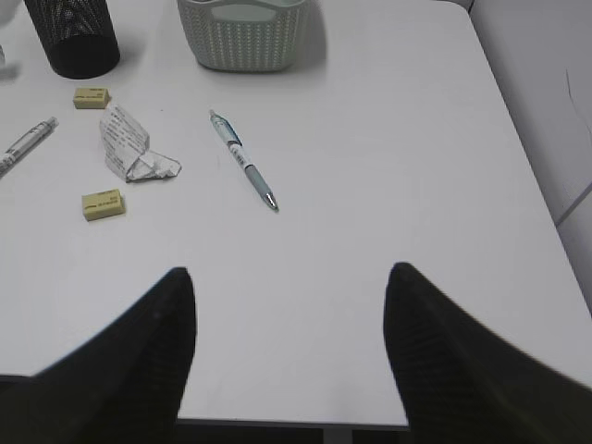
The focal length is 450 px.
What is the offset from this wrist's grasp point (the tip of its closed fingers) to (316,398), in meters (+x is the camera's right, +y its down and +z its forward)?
(0.015, 0.111, 0.202)

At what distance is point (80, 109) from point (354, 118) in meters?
0.294

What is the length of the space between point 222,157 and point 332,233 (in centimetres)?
13.8

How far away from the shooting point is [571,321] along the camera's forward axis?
374 mm

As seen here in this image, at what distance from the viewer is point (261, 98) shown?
1.694 ft

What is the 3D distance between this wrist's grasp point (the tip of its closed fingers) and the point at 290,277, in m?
0.261

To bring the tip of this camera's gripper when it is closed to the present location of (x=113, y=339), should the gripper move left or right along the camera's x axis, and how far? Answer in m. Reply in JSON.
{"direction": "left", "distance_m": 0.032}

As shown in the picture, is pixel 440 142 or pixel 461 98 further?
pixel 461 98

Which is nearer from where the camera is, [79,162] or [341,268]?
[341,268]

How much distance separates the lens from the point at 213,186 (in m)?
0.433

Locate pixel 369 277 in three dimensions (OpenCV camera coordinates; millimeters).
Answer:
(61, 61, 385)

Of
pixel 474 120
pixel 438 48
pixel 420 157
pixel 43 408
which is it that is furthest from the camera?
pixel 438 48

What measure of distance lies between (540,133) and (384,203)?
0.208 meters

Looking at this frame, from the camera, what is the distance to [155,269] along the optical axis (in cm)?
37.6

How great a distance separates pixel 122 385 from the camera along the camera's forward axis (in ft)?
0.235

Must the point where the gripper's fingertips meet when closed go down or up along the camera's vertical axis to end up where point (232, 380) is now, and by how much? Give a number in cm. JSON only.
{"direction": "down", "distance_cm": 10.1}

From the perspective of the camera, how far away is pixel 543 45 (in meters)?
0.530

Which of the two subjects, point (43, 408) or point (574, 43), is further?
point (574, 43)

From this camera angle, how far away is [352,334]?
353 mm

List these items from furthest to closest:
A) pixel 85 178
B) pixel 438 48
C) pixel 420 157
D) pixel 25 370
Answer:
pixel 438 48, pixel 420 157, pixel 85 178, pixel 25 370

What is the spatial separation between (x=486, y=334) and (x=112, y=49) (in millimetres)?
539

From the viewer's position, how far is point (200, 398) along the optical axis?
31.8 centimetres

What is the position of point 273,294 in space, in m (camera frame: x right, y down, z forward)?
(-0.020, 0.073, 0.369)

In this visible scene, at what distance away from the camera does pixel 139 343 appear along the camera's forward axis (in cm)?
8.2

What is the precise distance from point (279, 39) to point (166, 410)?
1.521 ft

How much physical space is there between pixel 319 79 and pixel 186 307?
0.474 m

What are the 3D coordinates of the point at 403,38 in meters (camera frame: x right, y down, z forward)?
(0.142, -0.223, 0.611)
